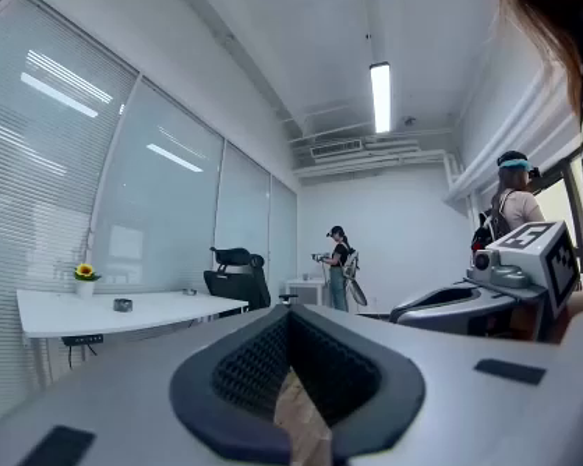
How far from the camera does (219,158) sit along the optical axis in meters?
1.99

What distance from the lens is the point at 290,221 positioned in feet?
12.02

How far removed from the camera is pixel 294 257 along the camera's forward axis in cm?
376.8

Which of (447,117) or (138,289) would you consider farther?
(447,117)

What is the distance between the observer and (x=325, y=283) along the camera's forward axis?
3.33 meters

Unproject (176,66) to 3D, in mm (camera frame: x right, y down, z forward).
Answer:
(-1039, -1456, 1353)

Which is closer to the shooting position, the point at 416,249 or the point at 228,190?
the point at 228,190

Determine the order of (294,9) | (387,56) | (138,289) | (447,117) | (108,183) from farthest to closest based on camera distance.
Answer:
1. (447,117)
2. (387,56)
3. (294,9)
4. (138,289)
5. (108,183)

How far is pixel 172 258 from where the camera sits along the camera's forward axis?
1494 mm

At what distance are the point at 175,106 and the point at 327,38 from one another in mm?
1825

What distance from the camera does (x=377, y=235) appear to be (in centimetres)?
353.4

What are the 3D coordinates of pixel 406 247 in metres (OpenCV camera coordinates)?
(1.928, 0.288, 3.329)

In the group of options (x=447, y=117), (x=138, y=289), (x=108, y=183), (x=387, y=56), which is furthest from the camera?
(x=447, y=117)

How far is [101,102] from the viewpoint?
877mm

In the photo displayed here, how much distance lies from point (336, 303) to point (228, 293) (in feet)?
6.45

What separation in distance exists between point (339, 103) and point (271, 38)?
144.2 centimetres

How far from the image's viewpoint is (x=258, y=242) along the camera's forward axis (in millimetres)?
2658

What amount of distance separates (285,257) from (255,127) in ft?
6.62

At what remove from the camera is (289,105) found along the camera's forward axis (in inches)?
108.10

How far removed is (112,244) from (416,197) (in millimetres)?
4032

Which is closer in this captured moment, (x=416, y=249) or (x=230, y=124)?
(x=230, y=124)

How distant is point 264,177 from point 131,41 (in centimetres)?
219.8

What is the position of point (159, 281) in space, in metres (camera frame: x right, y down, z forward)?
(-0.952, 0.378, 1.388)
